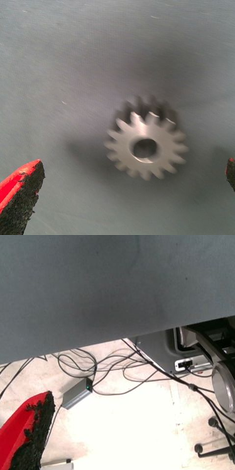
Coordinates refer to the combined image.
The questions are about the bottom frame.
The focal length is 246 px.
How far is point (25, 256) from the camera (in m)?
0.164
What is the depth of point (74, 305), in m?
0.191
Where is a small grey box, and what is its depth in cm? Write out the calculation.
Location: (77, 394)
Opposite edges: (61, 405), (92, 381)
Apparent size = sqrt((92 - 61)^2 + (405 - 381)^2) = 39 px
True size ≈ 23.6 cm
Depth = focal length * true size / apparent size = 246 * 23.6 / 39 = 148.9 cm
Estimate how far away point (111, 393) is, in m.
1.574
